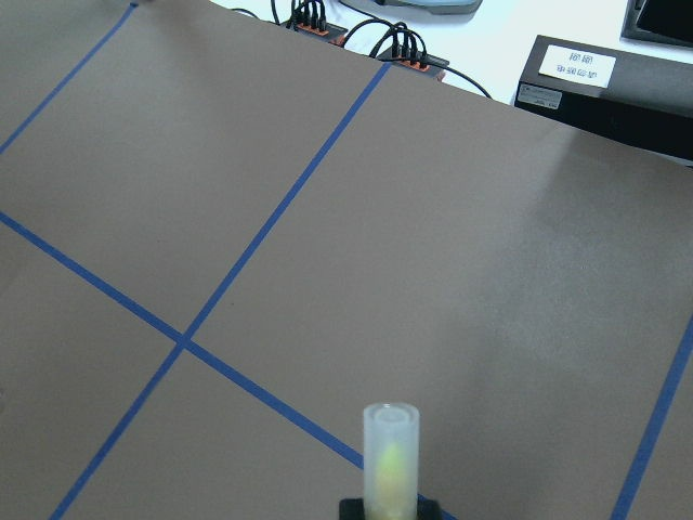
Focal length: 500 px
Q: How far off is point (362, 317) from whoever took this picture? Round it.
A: Its depth is about 48 centimetres.
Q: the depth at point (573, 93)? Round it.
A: I'd say 60 centimetres.
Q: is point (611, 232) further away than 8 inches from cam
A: yes
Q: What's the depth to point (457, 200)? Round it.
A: The depth is 52 centimetres.
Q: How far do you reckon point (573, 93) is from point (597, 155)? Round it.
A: That's roughly 12 centimetres.
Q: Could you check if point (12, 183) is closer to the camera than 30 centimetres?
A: no
